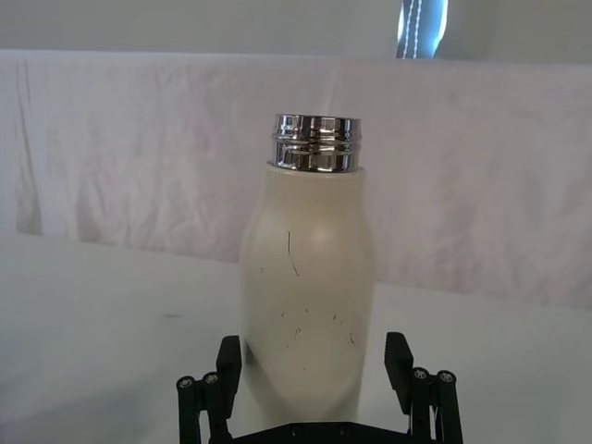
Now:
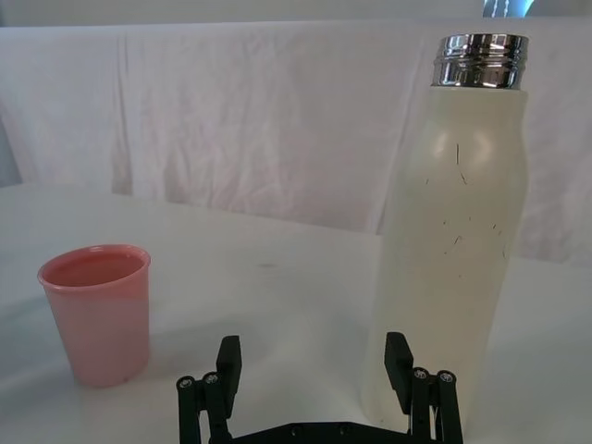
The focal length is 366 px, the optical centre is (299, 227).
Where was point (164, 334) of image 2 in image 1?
[29, 417]
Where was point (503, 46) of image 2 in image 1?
[333, 130]
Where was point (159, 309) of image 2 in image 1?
[32, 382]
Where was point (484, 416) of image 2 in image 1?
out of view
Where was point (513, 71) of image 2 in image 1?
[347, 154]
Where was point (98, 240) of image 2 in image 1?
out of view
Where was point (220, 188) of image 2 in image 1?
[138, 223]
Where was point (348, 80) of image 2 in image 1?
[263, 115]
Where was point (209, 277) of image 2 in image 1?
[104, 333]
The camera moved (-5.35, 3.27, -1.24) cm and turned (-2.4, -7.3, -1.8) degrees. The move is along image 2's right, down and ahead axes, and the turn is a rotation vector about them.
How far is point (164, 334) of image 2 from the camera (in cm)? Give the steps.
In image 1: (29, 417)
Lens distortion: small
Corrected for the turn = (29, 417) rotated by (2.4, 7.3, 1.8) degrees = (94, 377)
Shift in x = 94 - 164 = -70 px
Pixels from centre = 94 - 299 = -205 px
Depth = (focal length * move right - pixels from centre * move ahead) / shift = (366 * (-5.35) - (-205) * (-1.24)) / (-70) = (-1958.1 - 254.2) / (-70) = -2212.3 / (-70) = 31.6 cm
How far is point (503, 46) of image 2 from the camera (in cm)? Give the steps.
In image 1: (333, 130)
Lens distortion: small
Corrected for the turn = (333, 130) rotated by (2.4, 7.3, 1.8) degrees = (385, 113)
Shift in x = 385 - 503 = -118 px
Pixels from centre = 385 - 299 = 86 px
Depth = (focal length * move right - pixels from centre * move ahead) / shift = (366 * (-5.35) - 86 * (-1.24)) / (-118) = (-1958.1 - (-106.64)) / (-118) = -1851.46 / (-118) = 15.7 cm
